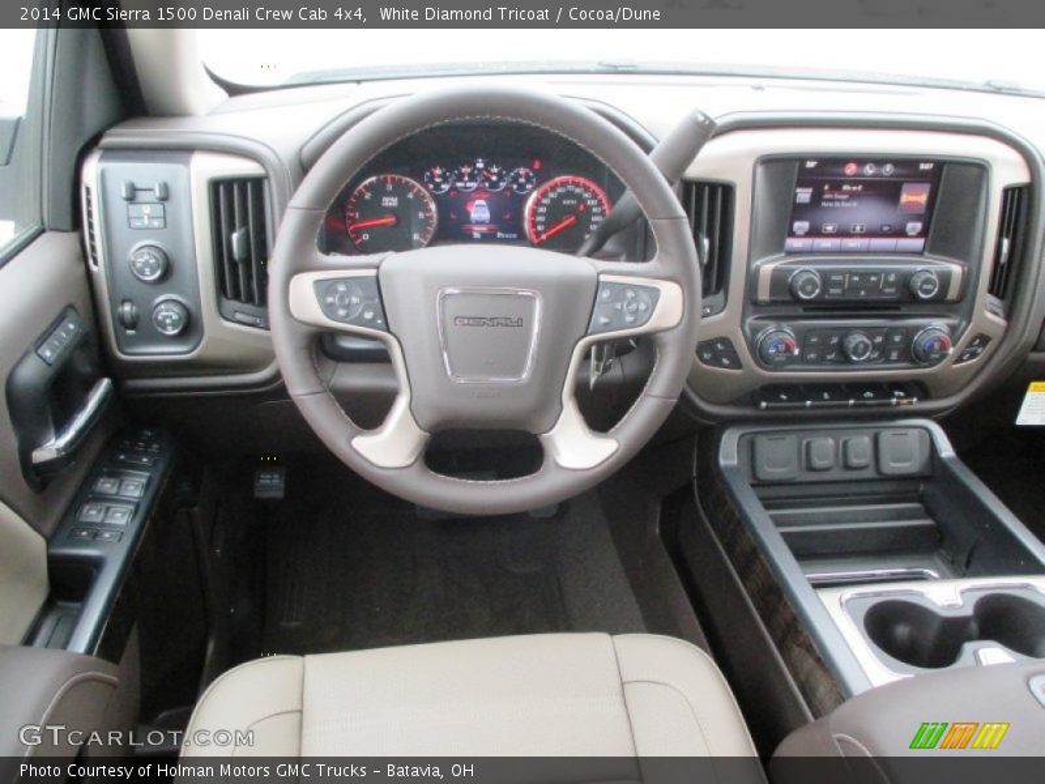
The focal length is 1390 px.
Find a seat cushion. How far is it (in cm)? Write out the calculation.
Position in the image: (481, 701)
Endpoints: (199, 704), (732, 697)
Span in pixels = sqrt((732 - 199)^2 + (704 - 697)^2) = 533 px
Real span: about 47.7 cm
Distance = focal length * real span / span in pixels = 1390 * 47.7 / 533 = 124.4 cm
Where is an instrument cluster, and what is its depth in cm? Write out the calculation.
Position in the image: (473, 192)
Endpoints: (332, 205), (617, 179)
Span in pixels = sqrt((617 - 332)^2 + (205 - 179)^2) = 286 px
Real span: about 31.2 cm
Distance = focal length * real span / span in pixels = 1390 * 31.2 / 286 = 151.6 cm
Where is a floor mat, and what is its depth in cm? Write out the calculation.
Position in the image: (433, 572)
Endpoints: (268, 570), (626, 578)
Span in pixels = sqrt((626 - 268)^2 + (578 - 570)^2) = 358 px
Real span: about 50.0 cm
Distance = focal length * real span / span in pixels = 1390 * 50.0 / 358 = 194.1 cm
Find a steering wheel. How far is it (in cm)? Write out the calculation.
Position in the image: (485, 319)
Endpoints: (269, 307), (696, 327)
Span in pixels = sqrt((696 - 269)^2 + (327 - 307)^2) = 427 px
Real span: about 39.6 cm
Distance = focal length * real span / span in pixels = 1390 * 39.6 / 427 = 128.9 cm
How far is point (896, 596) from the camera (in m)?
1.41
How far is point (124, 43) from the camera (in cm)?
149.1
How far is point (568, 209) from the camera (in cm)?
152.9
